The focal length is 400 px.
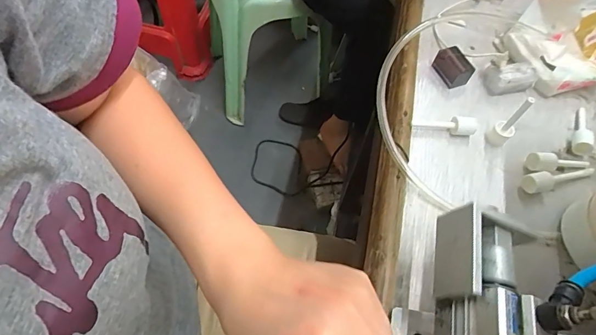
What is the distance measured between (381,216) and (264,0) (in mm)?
730

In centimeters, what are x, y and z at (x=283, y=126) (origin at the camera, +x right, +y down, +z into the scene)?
(-4.7, -13.3, 129.4)

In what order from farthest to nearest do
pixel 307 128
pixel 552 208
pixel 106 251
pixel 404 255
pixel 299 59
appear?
pixel 299 59 > pixel 307 128 > pixel 552 208 > pixel 404 255 > pixel 106 251

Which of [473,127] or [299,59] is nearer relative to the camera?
[473,127]

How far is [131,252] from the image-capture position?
8.14 inches

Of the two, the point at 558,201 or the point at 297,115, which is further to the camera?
the point at 297,115

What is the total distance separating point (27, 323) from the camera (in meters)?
0.154

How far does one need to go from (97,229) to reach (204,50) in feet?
3.957

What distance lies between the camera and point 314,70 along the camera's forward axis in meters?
1.397

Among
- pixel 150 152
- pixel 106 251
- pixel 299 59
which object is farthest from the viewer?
pixel 299 59

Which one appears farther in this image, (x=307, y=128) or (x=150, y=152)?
(x=307, y=128)

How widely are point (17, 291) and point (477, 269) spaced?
234 mm

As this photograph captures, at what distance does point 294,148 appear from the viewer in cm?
122.8

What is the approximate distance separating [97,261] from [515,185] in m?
0.365

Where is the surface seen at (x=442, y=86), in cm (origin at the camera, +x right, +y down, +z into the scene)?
(16.1, -9.0, 44.3)

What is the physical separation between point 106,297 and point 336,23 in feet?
2.728

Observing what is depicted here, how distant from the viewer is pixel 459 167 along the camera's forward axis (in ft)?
1.288

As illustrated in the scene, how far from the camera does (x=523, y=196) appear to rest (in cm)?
38.0

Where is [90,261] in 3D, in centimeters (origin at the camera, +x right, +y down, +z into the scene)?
(-9.5, 4.3, 18.1)

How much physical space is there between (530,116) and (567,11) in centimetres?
12.3

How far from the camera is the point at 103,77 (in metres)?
0.260

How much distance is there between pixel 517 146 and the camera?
16.01 inches

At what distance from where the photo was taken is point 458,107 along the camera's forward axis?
1.382 feet
